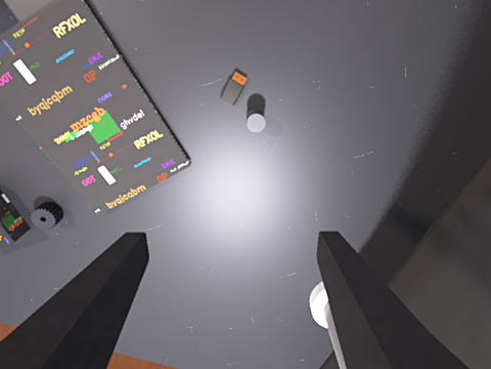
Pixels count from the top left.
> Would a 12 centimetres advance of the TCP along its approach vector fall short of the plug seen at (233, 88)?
yes
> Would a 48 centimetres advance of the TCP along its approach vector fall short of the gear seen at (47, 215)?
no
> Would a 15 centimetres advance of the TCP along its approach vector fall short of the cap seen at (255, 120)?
yes
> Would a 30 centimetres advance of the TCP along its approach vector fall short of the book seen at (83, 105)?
no
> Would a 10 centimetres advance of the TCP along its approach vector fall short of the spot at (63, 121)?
yes
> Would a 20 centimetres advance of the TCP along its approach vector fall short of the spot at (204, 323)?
yes
